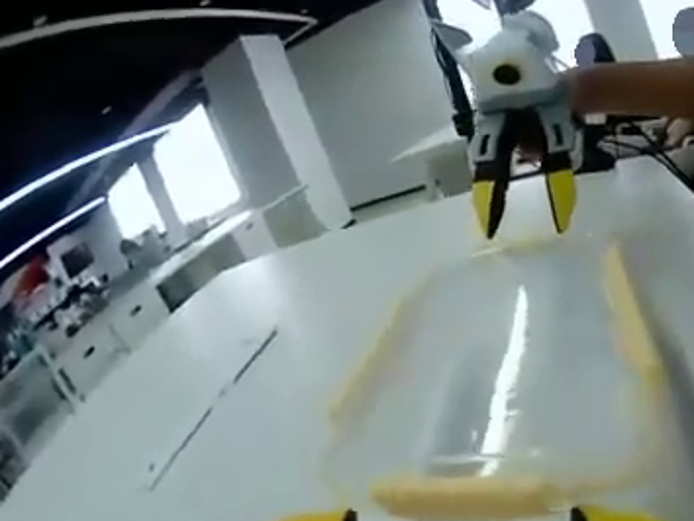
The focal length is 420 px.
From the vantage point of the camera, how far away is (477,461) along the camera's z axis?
213mm

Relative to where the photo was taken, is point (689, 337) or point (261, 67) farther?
point (261, 67)

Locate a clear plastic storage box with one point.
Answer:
[496,367]

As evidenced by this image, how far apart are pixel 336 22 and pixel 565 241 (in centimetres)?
557.0

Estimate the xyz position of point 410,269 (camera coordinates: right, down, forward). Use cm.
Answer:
(8.5, 1.2, 55.3)

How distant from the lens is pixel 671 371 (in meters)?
0.191

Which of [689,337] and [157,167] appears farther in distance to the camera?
[157,167]

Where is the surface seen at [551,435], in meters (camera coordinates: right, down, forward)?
(0.115, 0.100, 0.201)

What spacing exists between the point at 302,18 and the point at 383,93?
4.922 feet

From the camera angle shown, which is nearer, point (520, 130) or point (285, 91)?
point (520, 130)

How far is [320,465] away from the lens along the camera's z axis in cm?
27.8

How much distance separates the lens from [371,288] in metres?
0.552

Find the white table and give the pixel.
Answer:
(95, 520)

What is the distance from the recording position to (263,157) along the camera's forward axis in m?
4.686

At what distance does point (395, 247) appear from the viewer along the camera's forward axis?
67.6 cm

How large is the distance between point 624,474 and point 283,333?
18.14 inches

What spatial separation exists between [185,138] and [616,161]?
6215 millimetres

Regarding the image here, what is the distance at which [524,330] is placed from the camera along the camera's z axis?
1.020 ft

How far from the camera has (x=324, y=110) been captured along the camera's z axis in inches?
215.86
